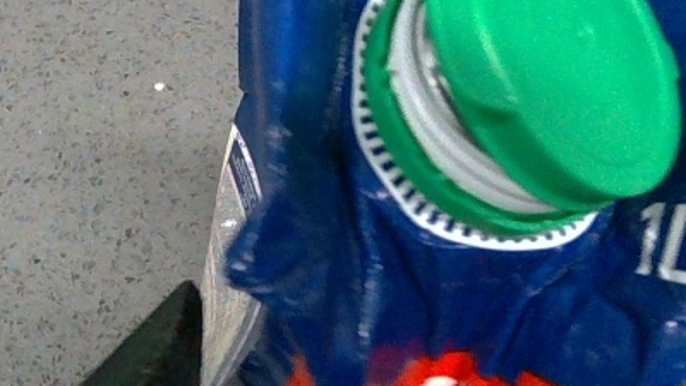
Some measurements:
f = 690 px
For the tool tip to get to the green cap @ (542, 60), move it zero inches to the right, two inches up and one inch back.
